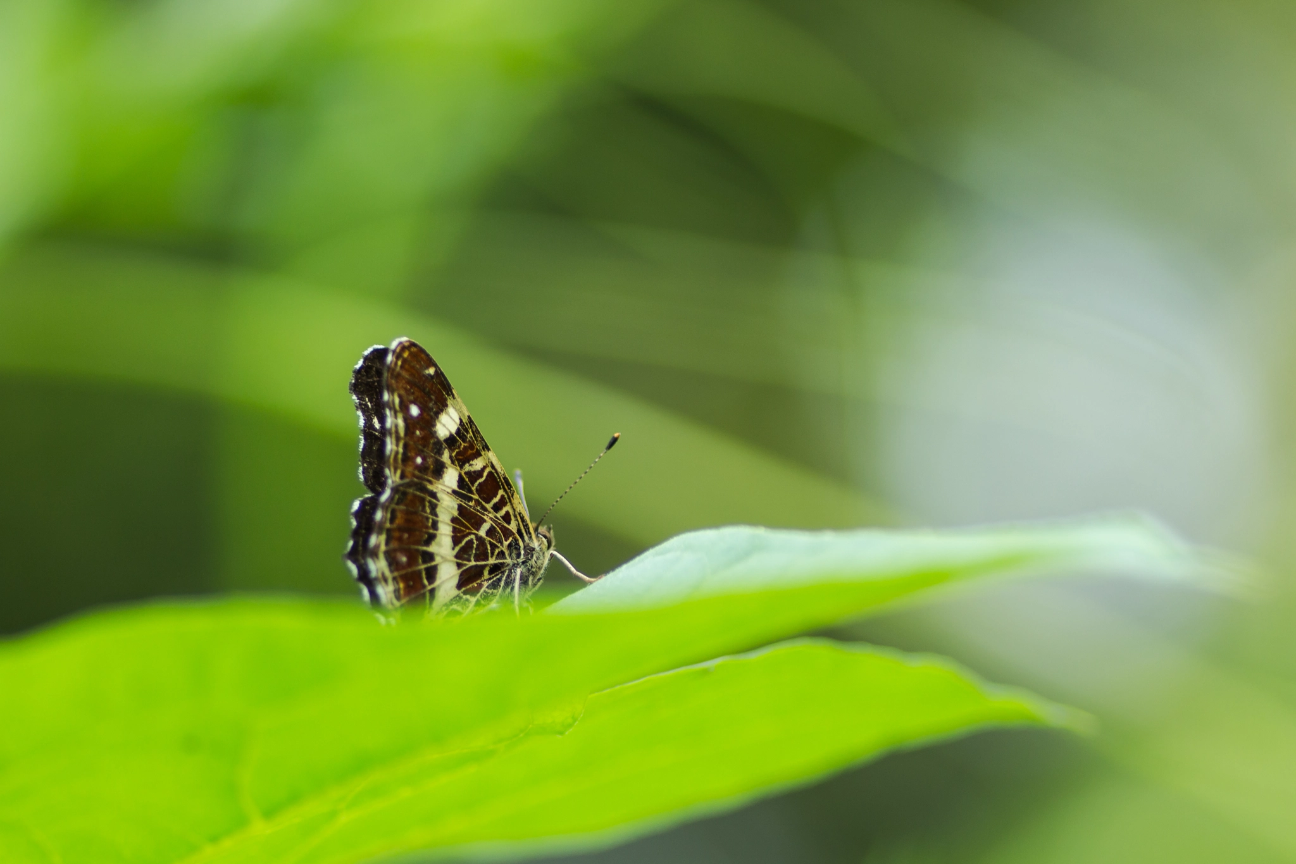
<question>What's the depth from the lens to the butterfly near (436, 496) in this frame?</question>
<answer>It's about 121 mm away.</answer>
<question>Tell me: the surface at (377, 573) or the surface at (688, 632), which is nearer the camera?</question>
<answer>The surface at (688, 632) is closer.</answer>
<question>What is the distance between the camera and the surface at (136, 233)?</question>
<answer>Somewhere near 170 mm.</answer>
